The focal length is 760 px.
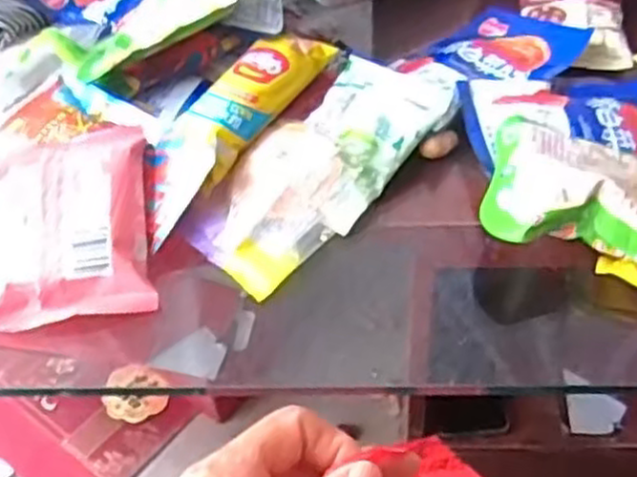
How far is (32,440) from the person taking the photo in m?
0.938

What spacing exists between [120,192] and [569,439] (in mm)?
539

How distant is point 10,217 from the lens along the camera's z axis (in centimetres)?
48.8

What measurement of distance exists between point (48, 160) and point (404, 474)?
0.325 meters

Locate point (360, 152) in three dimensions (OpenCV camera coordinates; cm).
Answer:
(2.9, -5.9, 51.8)

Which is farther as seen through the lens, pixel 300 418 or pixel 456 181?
pixel 456 181

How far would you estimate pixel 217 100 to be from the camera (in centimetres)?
53.3

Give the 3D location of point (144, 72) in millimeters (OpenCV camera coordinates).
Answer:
(-135, -129, 598)

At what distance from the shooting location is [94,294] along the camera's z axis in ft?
1.528

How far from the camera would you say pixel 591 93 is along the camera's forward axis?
0.572 meters

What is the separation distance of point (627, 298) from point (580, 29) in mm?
257

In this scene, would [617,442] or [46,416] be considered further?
[46,416]

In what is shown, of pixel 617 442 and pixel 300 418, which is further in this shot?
pixel 617 442

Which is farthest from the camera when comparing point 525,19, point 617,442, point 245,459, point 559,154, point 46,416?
point 46,416

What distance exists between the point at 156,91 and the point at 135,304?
19.6cm

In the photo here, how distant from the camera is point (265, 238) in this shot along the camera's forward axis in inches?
19.43

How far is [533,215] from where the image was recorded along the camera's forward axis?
43.9 cm

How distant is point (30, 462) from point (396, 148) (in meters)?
0.652

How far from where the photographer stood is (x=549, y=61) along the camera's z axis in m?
0.588

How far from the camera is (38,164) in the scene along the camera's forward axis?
510mm

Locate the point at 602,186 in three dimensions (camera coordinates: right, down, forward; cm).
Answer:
(16.3, -3.0, 43.3)

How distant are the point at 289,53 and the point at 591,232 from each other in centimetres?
24.8

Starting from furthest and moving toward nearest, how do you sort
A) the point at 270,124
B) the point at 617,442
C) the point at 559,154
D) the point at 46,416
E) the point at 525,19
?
1. the point at 46,416
2. the point at 617,442
3. the point at 525,19
4. the point at 270,124
5. the point at 559,154
